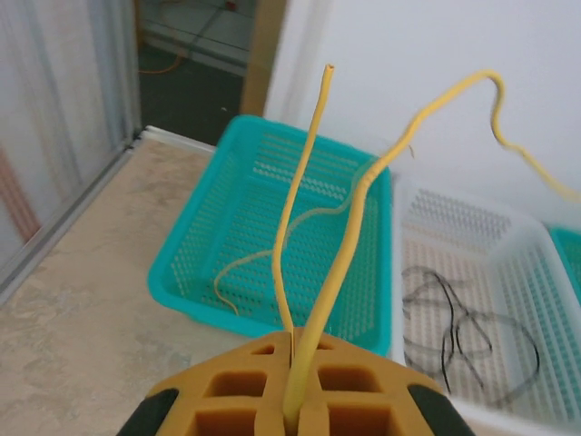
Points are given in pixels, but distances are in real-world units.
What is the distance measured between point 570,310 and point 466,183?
0.915 ft

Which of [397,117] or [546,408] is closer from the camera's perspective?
[546,408]

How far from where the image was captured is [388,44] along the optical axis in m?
0.538

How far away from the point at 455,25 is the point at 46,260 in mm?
641

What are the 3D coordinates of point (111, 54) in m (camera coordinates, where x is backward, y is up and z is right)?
(-0.545, 0.250, -0.273)

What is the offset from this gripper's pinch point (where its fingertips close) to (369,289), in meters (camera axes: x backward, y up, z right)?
(-0.346, -0.057, 0.102)

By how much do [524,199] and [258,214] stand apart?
1.667 ft

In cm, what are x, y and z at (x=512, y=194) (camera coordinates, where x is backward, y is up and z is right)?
(-66.7, 4.0, 42.9)

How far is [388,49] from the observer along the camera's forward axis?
543mm

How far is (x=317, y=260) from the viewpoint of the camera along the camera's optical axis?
21.51 inches

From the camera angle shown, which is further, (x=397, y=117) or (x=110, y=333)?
(x=397, y=117)

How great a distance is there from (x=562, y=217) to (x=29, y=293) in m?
0.885

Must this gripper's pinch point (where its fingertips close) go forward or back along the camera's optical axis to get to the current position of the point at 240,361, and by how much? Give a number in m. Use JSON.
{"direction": "back", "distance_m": 0.020}

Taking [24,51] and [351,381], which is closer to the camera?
[351,381]

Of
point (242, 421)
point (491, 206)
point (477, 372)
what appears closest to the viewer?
point (242, 421)

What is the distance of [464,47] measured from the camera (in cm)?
51.4

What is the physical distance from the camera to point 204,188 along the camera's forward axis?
45.3 centimetres

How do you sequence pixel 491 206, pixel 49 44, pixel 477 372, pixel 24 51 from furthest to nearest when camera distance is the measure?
1. pixel 491 206
2. pixel 477 372
3. pixel 49 44
4. pixel 24 51

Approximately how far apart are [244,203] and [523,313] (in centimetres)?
46.1

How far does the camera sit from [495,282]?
1.949 ft

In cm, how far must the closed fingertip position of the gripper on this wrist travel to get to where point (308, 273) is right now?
43.7

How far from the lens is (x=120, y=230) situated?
19.90 inches

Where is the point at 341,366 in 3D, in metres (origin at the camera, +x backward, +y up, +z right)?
(-0.071, -0.031, 0.011)

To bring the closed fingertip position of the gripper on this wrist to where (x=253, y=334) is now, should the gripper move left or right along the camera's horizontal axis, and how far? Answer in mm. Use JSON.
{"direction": "left", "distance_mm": 33}

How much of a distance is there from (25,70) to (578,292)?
2.522 ft

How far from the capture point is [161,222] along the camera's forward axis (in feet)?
1.742

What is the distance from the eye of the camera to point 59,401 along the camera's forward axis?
0.359 m
